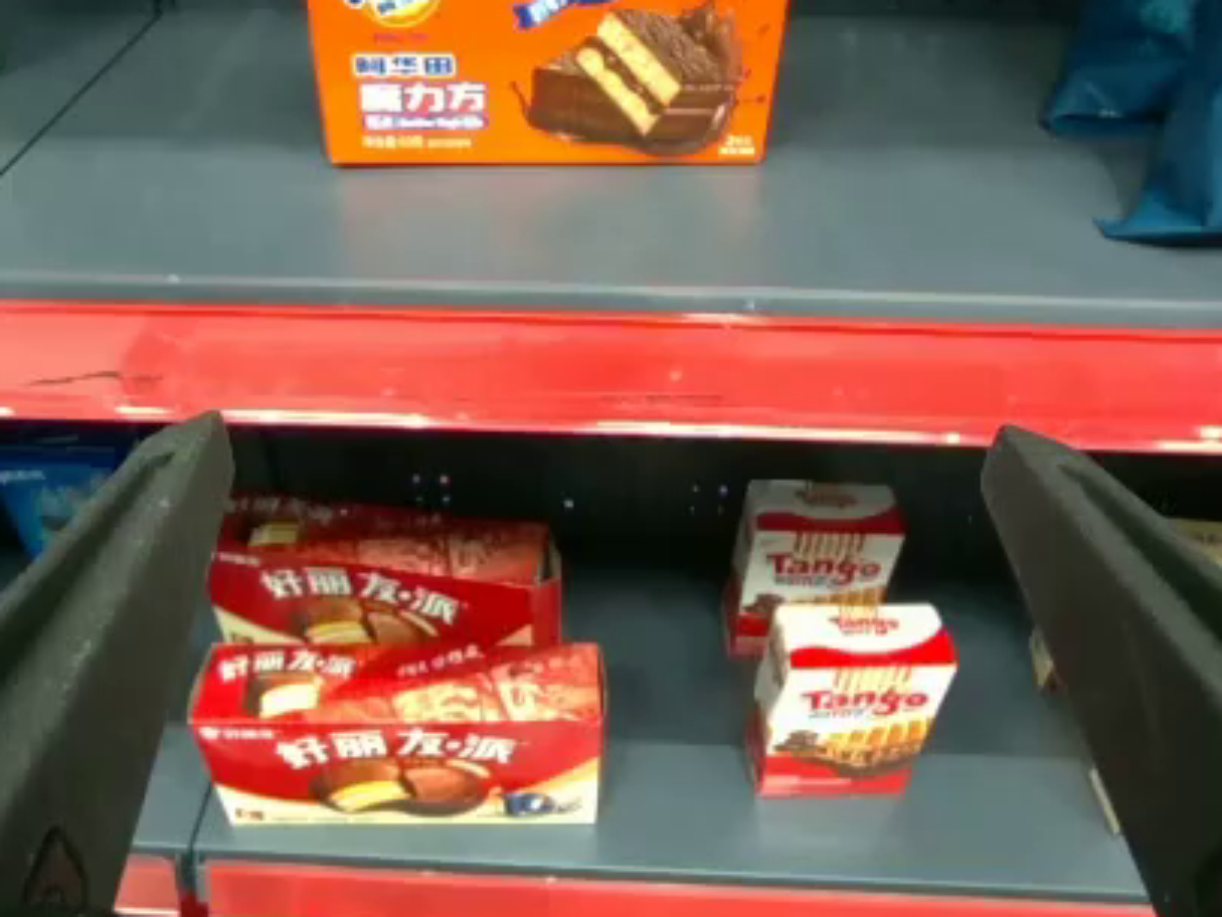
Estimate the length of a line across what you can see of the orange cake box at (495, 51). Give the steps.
Actual size ≈ 17.0 cm
Opposite edges: (315, 51), (779, 51)
Apparent size = 779 - 315 = 464 px
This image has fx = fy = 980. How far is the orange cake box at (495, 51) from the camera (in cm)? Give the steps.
Distance = focal length × actual size / apparent size = 980 × 17.0 / 464 = 35.9 cm
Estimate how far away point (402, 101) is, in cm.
36.9
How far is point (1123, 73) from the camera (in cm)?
40.7
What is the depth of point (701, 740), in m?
0.67
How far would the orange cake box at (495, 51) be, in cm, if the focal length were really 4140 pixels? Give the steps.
Distance = focal length × actual size / apparent size = 4140 × 17.0 / 464 = 151.7 cm
